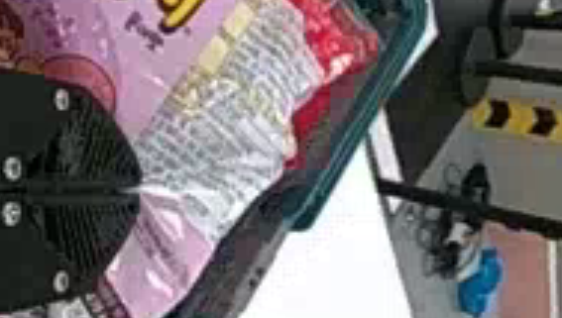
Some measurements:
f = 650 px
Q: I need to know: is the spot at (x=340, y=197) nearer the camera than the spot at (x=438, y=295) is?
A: yes
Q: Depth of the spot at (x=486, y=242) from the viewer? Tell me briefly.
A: Approximately 3.11 metres.
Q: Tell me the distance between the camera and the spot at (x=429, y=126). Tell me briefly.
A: Roughly 2.39 metres.
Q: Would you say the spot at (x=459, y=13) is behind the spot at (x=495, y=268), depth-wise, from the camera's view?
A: no
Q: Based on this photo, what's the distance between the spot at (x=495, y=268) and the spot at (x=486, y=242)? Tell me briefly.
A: approx 0.14 metres
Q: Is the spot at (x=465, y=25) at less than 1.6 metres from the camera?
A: no
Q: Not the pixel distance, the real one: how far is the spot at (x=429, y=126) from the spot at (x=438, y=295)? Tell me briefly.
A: It's about 0.86 metres.
